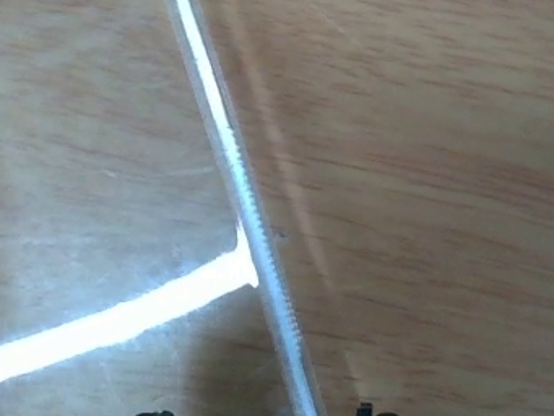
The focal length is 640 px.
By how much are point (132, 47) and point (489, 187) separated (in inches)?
2.27

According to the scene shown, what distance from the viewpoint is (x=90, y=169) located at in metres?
0.10

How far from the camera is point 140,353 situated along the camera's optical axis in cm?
10.6

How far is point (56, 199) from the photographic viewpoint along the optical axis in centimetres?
10.3

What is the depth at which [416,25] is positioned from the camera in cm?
9.2

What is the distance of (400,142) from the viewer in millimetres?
95

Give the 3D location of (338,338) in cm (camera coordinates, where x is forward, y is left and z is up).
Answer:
(10.1, -1.0, -2.1)

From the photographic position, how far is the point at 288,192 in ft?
0.32

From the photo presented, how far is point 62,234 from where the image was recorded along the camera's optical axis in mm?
104

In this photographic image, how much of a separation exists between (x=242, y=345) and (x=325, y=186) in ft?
0.10

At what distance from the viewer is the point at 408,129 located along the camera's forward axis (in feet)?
0.31

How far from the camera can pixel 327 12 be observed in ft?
0.31

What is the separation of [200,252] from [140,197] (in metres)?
0.01

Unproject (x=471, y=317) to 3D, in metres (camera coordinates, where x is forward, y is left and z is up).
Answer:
(0.098, -0.030, -0.017)

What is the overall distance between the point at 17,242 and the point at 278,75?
0.05 meters

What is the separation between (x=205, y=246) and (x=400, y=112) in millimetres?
36

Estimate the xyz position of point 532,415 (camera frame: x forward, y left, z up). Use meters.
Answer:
(0.100, -0.040, -0.032)
